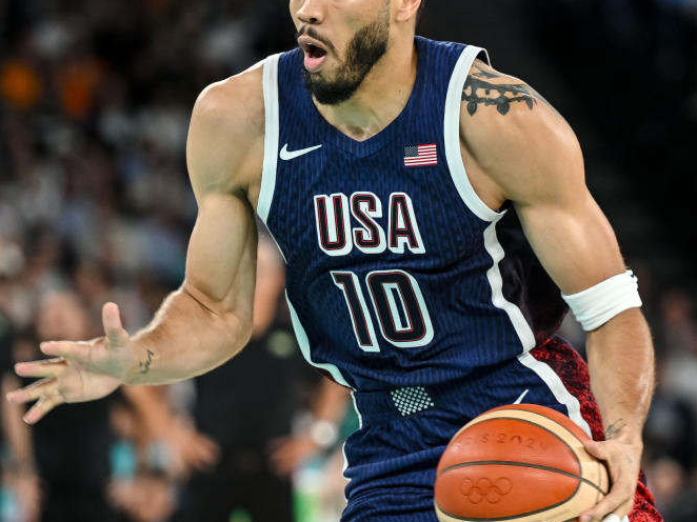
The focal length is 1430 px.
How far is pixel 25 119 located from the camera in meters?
14.2

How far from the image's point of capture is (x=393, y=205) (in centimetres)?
412

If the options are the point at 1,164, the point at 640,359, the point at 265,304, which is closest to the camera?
the point at 640,359

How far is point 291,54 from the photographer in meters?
4.42

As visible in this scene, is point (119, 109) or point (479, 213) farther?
point (119, 109)

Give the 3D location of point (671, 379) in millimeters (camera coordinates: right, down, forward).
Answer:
(3039, 1115, 13604)

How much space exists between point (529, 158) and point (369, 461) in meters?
1.03

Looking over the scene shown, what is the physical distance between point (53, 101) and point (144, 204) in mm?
1567

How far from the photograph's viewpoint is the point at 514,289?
4223mm

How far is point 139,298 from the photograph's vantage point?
13.1 meters

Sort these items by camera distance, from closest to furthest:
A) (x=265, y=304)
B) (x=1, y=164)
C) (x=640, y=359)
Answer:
(x=640, y=359) < (x=265, y=304) < (x=1, y=164)

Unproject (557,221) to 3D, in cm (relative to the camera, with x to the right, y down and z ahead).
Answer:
(58, -11, 400)

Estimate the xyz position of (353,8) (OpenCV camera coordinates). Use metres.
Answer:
(0.01, -0.74, 4.17)

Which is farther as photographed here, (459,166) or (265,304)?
(265,304)

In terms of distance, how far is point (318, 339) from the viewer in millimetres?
4361

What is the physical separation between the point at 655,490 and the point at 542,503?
7.04 meters

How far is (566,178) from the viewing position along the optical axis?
3.98 meters

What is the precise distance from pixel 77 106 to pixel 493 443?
38.5 feet

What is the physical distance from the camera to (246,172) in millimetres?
4350

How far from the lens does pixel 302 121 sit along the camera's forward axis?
169 inches

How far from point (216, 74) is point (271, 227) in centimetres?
1129

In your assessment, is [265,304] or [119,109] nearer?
[265,304]

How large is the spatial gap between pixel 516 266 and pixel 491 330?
0.70 feet
